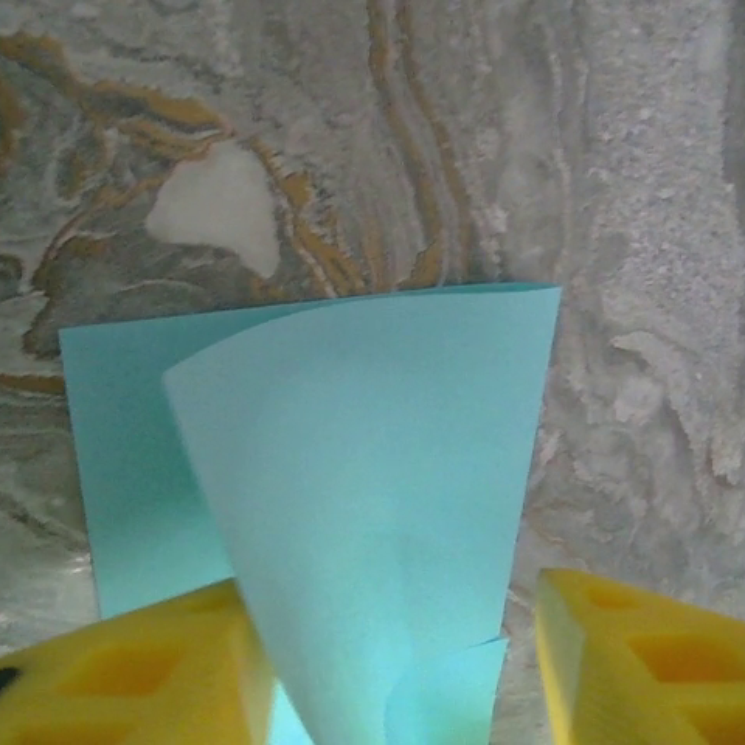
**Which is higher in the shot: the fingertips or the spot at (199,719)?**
the fingertips

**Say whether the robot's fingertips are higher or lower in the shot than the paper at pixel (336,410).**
lower

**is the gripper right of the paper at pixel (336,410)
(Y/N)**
Y

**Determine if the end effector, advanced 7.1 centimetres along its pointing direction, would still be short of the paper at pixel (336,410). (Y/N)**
N

